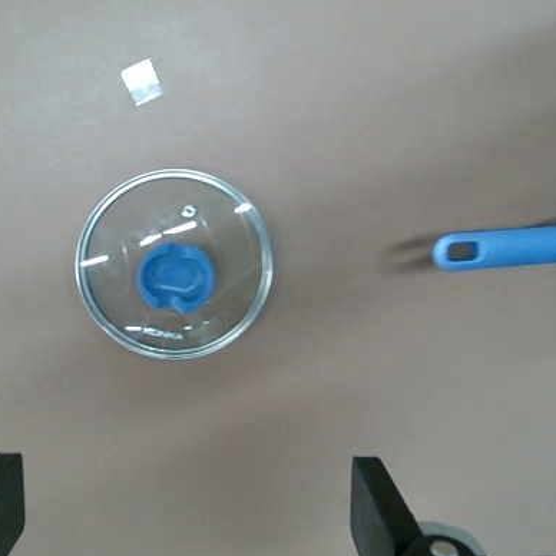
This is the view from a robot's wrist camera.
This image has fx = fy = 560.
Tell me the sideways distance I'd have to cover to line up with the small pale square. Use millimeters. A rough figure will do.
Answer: Left 60 millimetres
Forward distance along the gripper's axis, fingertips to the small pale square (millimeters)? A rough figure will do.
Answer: About 315 millimetres
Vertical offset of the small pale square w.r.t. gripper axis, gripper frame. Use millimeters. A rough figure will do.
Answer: Up 181 millimetres
